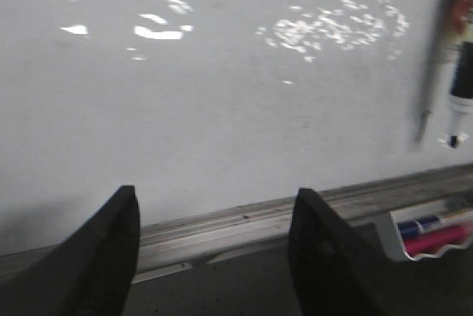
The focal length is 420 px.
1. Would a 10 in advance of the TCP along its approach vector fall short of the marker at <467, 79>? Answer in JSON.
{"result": false}
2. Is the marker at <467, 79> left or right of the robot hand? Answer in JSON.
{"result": "right"}
